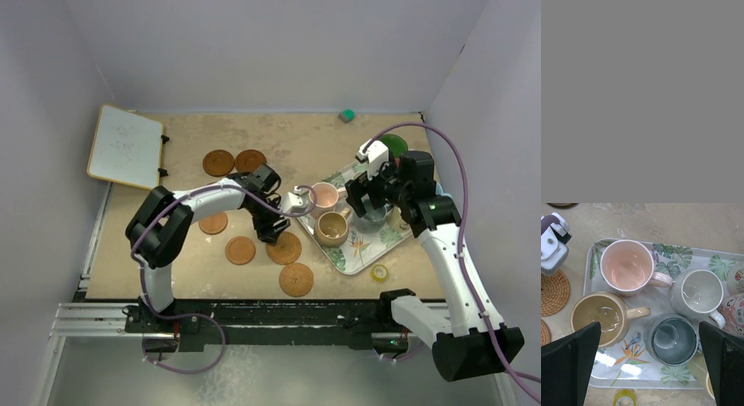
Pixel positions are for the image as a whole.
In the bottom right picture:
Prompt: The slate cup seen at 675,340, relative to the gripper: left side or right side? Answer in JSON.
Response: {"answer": "right"}

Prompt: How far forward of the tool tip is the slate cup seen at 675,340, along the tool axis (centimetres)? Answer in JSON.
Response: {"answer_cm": 8.5}

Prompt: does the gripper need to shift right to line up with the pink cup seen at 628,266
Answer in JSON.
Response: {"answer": false}

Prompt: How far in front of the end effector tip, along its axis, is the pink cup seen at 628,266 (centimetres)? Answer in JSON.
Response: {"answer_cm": 20.4}

